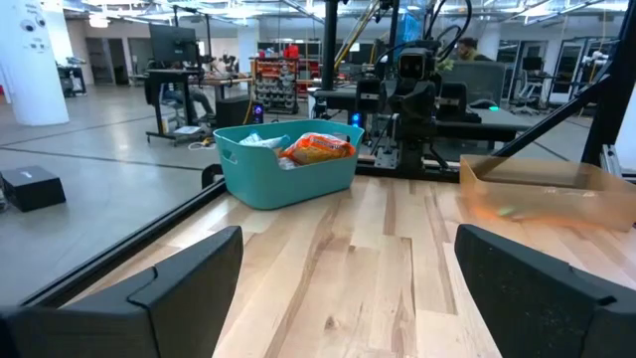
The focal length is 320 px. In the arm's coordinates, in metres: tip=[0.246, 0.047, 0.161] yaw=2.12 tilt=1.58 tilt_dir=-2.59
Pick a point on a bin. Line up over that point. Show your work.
Bin: pixel (288, 174)
Going straight down, the gripper lands: below the image
Offset right in the image ~ -0.067 m
Offset up in the image ~ 0.422 m
Image right, in the arm's axes = (cos(yaw), sin(yaw)) = (cos(2.12), sin(2.12)) = (-0.522, 0.853)
Image up, in the arm's axes = (-sin(yaw), cos(yaw)) = (-0.853, -0.522)
Move = offset right * image right + offset up * image up = -0.067 * (-0.522, 0.853) + 0.422 * (-0.853, -0.522) = (-0.325, -0.277) m
Target = tip + move = (0.246, 0.047) + (-0.325, -0.277) = (-0.079, -0.230) m
Length of the move = sqrt((-0.325)**2 + (-0.277)**2) = 0.427 m
Lined up before moving (within 0.02 m)? 0.427 >= 0.02, so no
